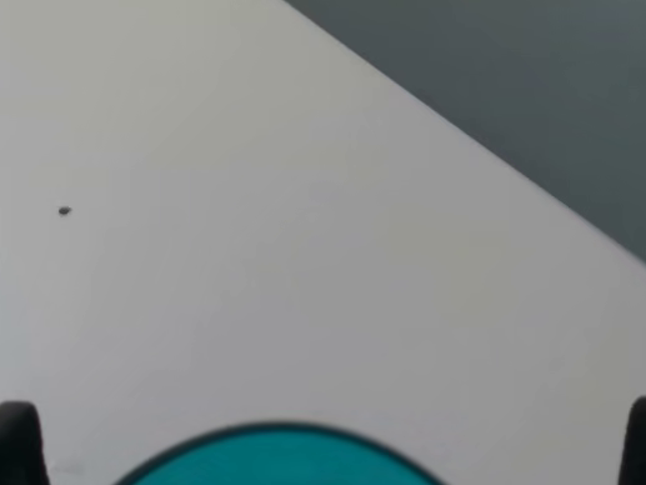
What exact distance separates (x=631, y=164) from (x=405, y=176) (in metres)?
0.187

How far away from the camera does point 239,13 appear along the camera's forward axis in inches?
14.42

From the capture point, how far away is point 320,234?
284 mm

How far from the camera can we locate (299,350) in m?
0.247

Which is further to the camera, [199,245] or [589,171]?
[589,171]

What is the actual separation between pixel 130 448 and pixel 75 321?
47 millimetres

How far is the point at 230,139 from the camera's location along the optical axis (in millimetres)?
308

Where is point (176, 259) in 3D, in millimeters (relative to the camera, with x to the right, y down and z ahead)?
(-51, 6, 263)

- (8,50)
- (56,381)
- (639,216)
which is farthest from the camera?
(639,216)

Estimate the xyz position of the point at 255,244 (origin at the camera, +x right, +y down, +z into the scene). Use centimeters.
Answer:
(-2.4, 0.1, 27.5)

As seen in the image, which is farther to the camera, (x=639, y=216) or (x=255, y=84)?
(x=639, y=216)

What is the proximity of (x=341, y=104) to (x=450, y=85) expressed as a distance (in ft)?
0.583

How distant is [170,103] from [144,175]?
44 millimetres

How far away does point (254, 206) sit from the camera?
11.27 inches

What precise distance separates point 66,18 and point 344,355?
20.1 centimetres

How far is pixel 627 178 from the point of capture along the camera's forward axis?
44.1cm

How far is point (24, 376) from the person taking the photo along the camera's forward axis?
8.81 inches

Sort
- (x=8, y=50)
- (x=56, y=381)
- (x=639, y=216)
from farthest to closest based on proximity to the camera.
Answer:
(x=639, y=216), (x=8, y=50), (x=56, y=381)

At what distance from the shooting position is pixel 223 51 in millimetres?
344

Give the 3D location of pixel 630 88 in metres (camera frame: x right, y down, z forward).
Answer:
(0.165, -0.083, 0.414)

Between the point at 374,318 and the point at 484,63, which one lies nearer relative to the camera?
the point at 374,318

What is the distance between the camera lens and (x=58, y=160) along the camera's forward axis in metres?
0.280
